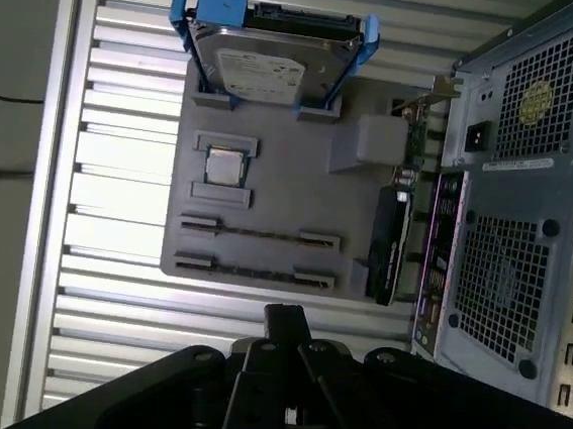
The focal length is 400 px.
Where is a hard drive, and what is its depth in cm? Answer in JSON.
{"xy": [270, 54], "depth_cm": 24.6}
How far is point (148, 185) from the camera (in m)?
0.376
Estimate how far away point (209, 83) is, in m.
0.326
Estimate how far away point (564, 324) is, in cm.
20.9
